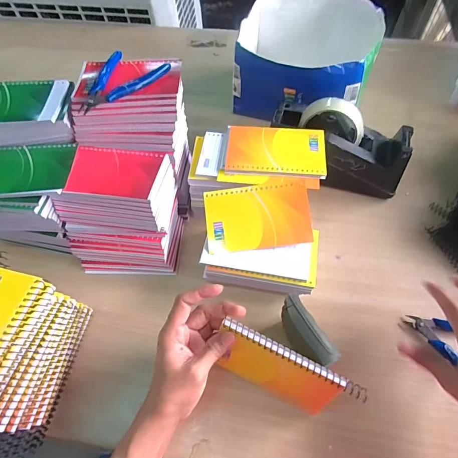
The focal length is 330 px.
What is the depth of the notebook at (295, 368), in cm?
34.1
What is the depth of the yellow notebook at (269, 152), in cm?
43.9
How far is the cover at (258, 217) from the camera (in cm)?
41.0
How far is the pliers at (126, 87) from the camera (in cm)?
41.1
